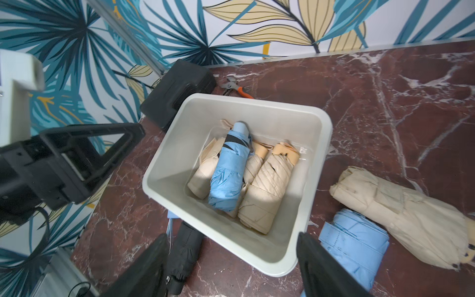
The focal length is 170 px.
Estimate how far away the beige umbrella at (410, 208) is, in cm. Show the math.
Real size: about 7.1 cm
Edge pixels: (391, 235), (422, 193)
Size in pixels = sqrt((422 - 391)^2 + (235 - 193)^2) = 52 px
Distance from the camera = focal length * real size / size in pixels = 170 * 7.1 / 52 = 23.2 cm
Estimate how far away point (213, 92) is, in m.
0.567
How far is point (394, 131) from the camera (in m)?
0.321
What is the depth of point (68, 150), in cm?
15.1
